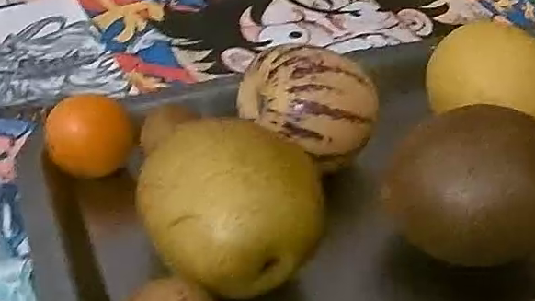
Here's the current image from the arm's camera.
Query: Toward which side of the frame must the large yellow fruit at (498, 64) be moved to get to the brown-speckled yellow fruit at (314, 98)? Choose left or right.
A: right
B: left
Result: B
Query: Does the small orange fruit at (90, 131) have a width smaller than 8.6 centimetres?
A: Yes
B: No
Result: A
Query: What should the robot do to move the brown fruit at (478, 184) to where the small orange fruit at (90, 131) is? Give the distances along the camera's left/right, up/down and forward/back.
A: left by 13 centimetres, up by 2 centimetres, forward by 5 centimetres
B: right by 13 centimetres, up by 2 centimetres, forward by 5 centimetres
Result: A
